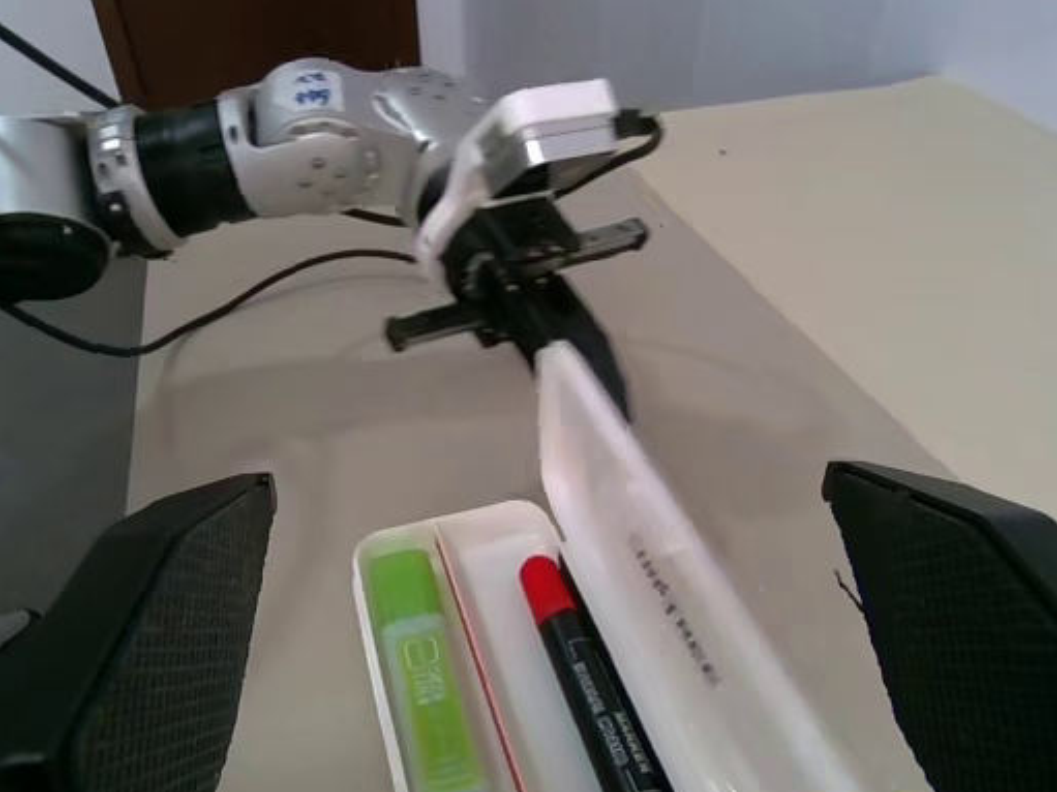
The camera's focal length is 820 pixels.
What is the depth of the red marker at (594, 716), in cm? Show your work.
True size ≈ 1.7 cm
Opposite edges: (575, 724), (623, 705)
Size in the image = sqrt((623 - 575)^2 + (724 - 705)^2) = 52 px
Depth = focal length * true size / size in the image = 820 * 1.7 / 52 = 26.8 cm
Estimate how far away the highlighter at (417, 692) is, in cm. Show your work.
True size ≈ 2.4 cm
Opposite edges: (392, 699), (458, 683)
Size in the image = sqrt((458 - 392)^2 + (699 - 683)^2) = 68 px
Depth = focal length * true size / size in the image = 820 * 2.4 / 68 = 28.9 cm
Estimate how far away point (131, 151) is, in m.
0.349
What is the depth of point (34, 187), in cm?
33.2
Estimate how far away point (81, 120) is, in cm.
35.7
